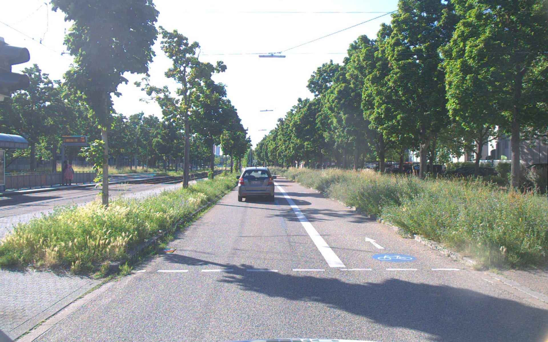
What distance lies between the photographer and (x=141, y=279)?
6.58 meters

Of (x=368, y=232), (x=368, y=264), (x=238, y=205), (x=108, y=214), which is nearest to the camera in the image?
(x=368, y=264)

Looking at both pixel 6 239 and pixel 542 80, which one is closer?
pixel 6 239

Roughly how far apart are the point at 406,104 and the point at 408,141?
33.1 ft

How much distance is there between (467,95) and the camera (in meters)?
19.3

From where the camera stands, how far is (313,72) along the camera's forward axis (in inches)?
2705

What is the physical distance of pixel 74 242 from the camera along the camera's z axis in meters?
7.46

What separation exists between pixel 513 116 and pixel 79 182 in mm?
30421

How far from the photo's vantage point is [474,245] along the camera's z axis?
7431mm

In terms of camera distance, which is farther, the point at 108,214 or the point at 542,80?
the point at 542,80

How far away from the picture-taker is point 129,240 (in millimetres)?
8078

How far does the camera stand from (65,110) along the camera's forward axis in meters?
57.4

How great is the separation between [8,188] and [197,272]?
23.6 m

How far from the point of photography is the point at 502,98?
19.3 meters

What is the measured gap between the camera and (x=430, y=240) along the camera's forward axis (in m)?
8.03

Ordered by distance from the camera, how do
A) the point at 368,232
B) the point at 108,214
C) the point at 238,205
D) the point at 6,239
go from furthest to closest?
the point at 238,205 > the point at 368,232 > the point at 108,214 > the point at 6,239

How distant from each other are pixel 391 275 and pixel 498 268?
5.45 feet

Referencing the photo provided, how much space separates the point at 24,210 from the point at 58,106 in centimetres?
4492

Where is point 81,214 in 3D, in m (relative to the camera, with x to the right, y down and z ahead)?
(-4.03, 0.90, 9.43)

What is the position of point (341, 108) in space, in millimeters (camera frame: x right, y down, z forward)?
(5993, -5410, 43633)

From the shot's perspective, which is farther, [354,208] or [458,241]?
[354,208]

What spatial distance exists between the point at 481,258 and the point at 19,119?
184 feet

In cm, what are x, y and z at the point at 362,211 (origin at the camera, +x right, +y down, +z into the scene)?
(280, 137, 1532)
